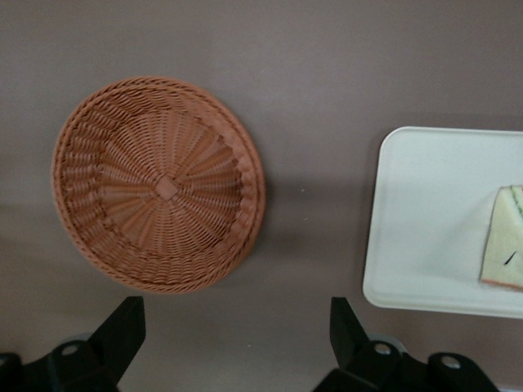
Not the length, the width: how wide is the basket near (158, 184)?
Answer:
29.0 cm
